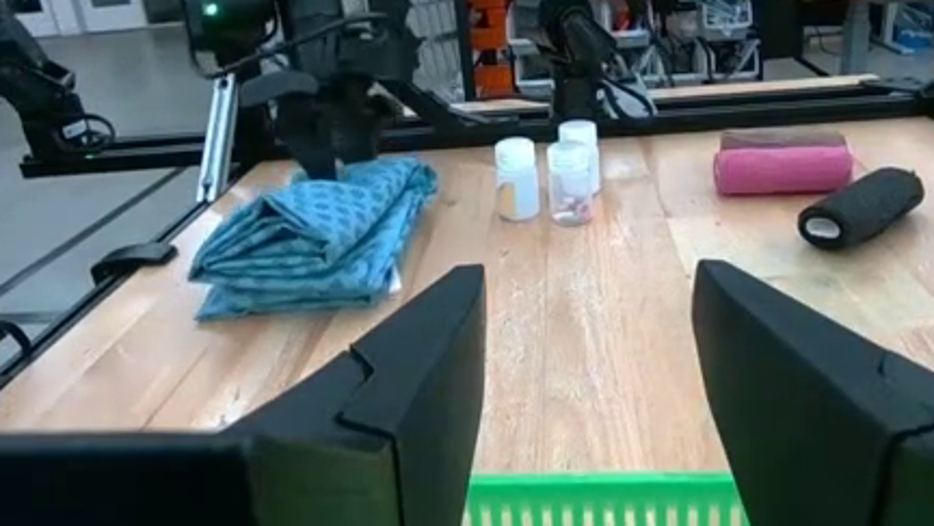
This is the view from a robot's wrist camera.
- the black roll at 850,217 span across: 0.038 m.
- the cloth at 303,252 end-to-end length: 0.146 m.
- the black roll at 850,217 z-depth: 0.466 m.
